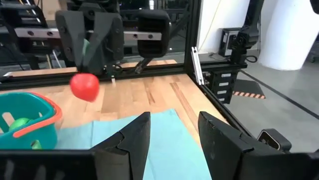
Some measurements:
Gripper-to-small red berry at (85, 86) alignment offset, please.
A. left 3 inches, then up 0 inches B. right 3 inches, then up 0 inches
A
The small red berry at (85, 86): still ahead of the fingertips after they advance 0.63 inches in the direction they face?
A. Yes B. No
A
